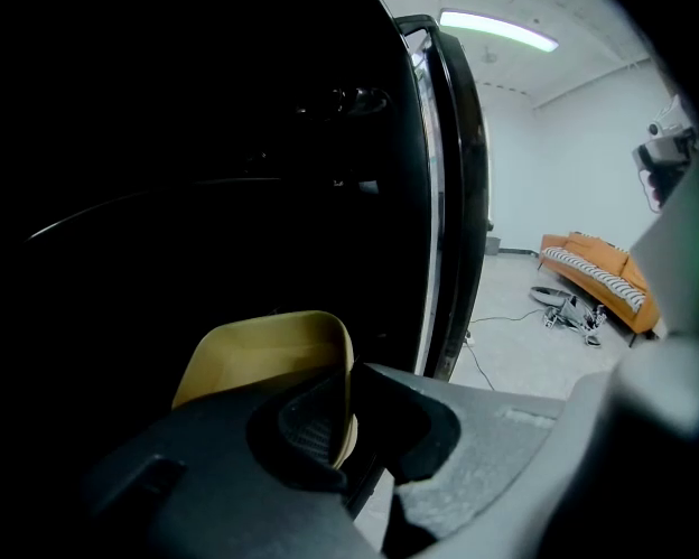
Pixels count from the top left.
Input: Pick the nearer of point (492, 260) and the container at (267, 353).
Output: Of point (492, 260) and the container at (267, 353), the one in front from the camera's view is the container at (267, 353).
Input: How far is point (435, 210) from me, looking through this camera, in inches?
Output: Along the camera's viewing axis, point (435, 210) is 6.3 in out.
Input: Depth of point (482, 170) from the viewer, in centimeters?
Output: In this image, the depth of point (482, 170) is roughly 12.8 cm.
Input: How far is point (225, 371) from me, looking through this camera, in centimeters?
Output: The distance between the lens and point (225, 371) is 14.9 cm.
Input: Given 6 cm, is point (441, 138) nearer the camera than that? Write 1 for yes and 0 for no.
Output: 0
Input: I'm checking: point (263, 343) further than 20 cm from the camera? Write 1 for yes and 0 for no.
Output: 0
